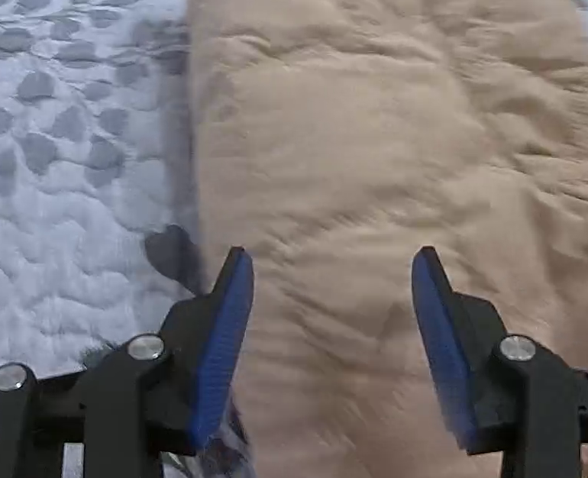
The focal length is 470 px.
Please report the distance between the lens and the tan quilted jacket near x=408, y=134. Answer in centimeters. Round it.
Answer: 15 cm
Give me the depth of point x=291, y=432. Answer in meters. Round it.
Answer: 0.14 m
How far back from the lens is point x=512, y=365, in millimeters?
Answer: 73 mm
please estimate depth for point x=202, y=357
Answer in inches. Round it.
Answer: 3 in
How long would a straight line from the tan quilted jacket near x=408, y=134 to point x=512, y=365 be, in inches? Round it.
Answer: 4 in
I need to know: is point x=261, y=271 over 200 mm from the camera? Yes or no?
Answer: no
